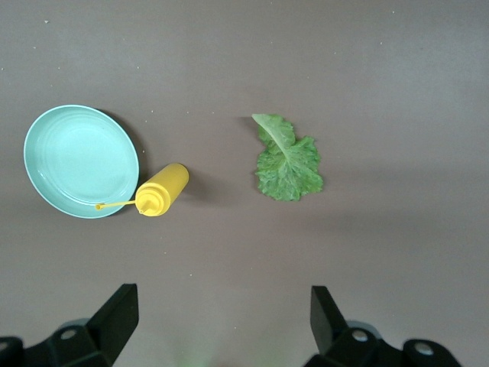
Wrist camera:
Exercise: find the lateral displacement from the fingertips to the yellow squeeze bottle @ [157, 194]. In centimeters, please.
left 10.4 cm

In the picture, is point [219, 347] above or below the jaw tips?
below

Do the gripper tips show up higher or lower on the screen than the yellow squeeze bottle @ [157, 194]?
lower

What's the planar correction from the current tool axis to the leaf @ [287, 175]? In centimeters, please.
right 8.5 cm, then up 3.5 cm

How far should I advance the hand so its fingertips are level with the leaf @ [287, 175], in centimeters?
35.4 cm

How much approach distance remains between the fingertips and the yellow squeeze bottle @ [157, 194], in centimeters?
22.8 cm

